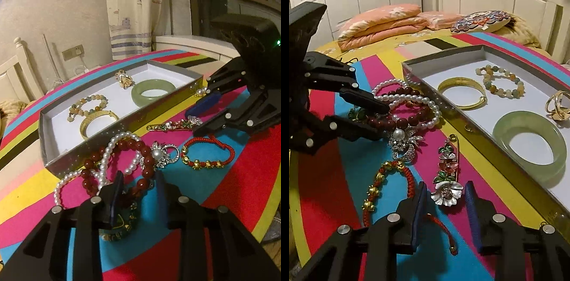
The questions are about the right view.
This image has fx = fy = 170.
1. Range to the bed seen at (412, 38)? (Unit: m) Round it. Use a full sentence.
By my estimate, the bed seen at (412, 38) is 0.95 m from the camera.
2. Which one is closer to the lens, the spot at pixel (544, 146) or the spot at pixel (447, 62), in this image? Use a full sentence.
Measured from the camera, the closer of the spot at pixel (544, 146) and the spot at pixel (447, 62) is the spot at pixel (544, 146).
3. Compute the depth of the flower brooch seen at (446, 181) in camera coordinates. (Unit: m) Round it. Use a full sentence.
The camera is separated from the flower brooch seen at (446, 181) by 0.12 m.
